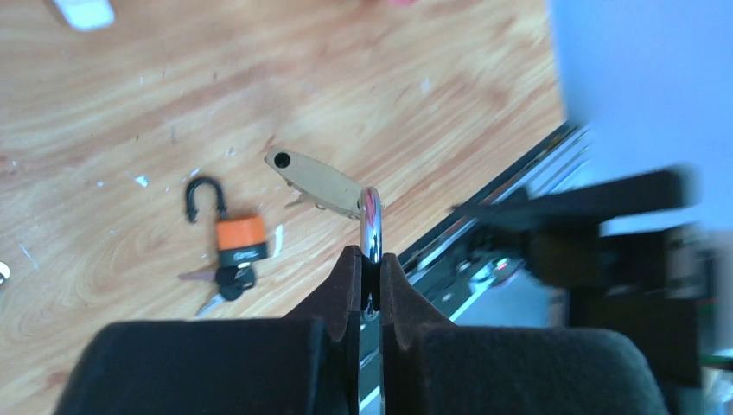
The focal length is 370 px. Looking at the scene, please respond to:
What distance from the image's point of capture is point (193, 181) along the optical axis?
13.08 inches

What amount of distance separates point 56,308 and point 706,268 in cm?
43.5

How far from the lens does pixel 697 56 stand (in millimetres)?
530

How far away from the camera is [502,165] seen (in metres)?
0.59

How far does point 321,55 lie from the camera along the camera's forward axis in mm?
385

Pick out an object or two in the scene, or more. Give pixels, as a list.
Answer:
- big padlock (315, 180)

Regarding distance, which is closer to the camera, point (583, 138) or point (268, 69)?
point (268, 69)

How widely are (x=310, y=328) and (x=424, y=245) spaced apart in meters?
0.49

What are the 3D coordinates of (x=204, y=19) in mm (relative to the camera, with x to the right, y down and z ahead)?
(-145, -165, 318)

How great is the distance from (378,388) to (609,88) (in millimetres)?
621

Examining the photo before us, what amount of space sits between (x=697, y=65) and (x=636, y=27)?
102 millimetres

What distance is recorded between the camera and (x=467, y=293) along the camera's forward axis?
1.910ft

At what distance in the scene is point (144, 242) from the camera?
0.32 m

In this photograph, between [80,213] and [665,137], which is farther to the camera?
[665,137]

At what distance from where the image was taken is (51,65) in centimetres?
26.7

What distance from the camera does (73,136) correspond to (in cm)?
28.1

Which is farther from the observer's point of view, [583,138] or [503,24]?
[583,138]

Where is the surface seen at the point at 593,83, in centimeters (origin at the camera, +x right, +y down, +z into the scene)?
(39.1, -22.7, 65.6)
